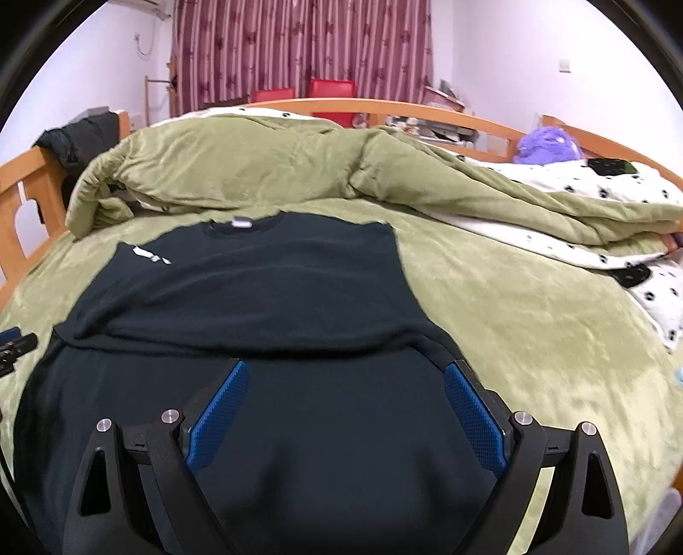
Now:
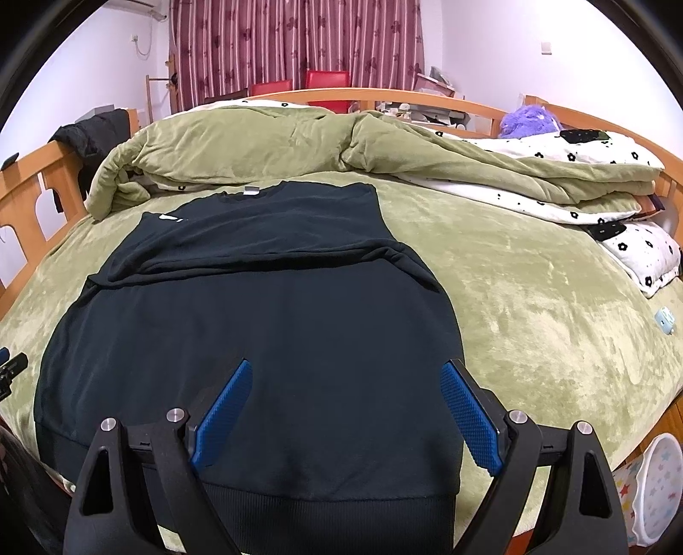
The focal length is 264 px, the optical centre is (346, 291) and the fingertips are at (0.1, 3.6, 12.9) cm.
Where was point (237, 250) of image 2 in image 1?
[218, 327]
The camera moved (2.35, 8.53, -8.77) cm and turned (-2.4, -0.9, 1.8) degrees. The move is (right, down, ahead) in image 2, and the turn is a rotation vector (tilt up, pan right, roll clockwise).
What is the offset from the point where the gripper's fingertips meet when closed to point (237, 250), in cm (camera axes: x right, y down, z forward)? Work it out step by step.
In image 1: (218, 327)
Lens distortion: too large to triangulate
Depth by eye: about 33.3 cm
Right of the camera: about -14.8 cm
Down from the camera: about -5.5 cm
From the fingertips = (right, down, depth) - fingertips = (-14.8, -5.5, 33.3) - (0.1, 3.6, 12.9) = (-14.9, -9.1, 20.4) cm
Between the fingers? no
